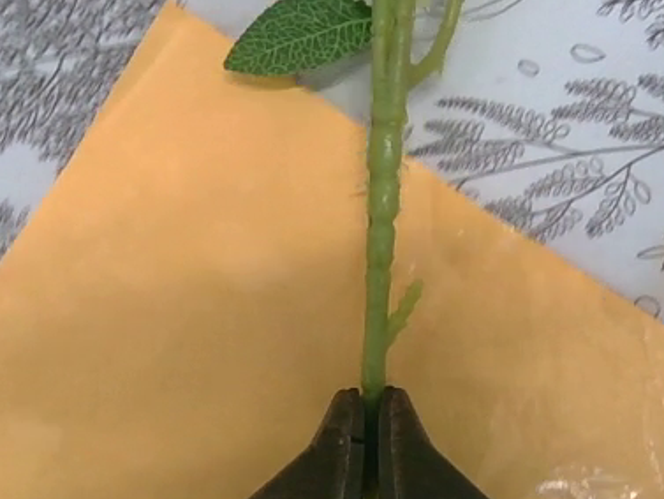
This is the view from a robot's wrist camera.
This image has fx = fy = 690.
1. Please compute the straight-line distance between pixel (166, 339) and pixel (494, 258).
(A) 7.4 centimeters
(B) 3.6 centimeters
A
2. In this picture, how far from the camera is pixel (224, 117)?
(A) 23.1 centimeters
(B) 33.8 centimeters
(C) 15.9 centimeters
C
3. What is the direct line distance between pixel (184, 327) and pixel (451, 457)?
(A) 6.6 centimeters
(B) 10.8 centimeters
A
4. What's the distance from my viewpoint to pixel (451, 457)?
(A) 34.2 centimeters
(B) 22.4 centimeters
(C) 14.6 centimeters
C
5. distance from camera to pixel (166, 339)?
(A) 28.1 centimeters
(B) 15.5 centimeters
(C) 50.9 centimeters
B
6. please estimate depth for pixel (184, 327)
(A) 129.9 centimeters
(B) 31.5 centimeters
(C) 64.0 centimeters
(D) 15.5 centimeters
D
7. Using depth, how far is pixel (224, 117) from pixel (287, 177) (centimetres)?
2.0 centimeters
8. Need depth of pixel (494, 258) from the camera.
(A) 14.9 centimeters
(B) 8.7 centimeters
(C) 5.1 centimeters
A
